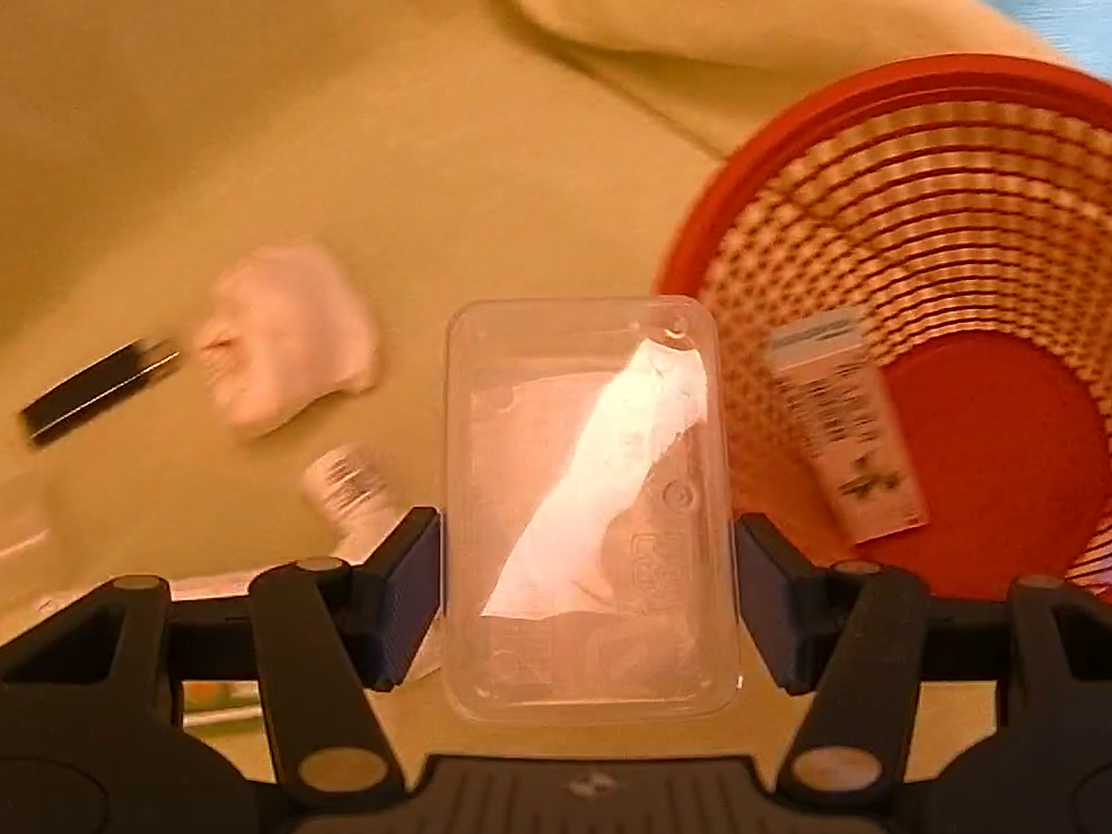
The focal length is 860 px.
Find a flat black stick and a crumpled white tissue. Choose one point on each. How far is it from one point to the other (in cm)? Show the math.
Flat black stick: pixel (95, 393), depth ≈ 32.9 cm
Crumpled white tissue: pixel (292, 336), depth ≈ 33.3 cm
Gap across the image ≈ 10.0 cm
Depth gap = 33.3 − 32.9 = 0.4 cm
Straight-line distance = √(gap across the image² + depth gap²) = √(10.0² + 0.4²) = 10.0 cm
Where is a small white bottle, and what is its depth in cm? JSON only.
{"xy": [349, 494], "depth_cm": 31.2}
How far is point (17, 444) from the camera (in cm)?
31.1
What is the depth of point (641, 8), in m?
0.491
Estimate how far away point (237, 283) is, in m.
0.333
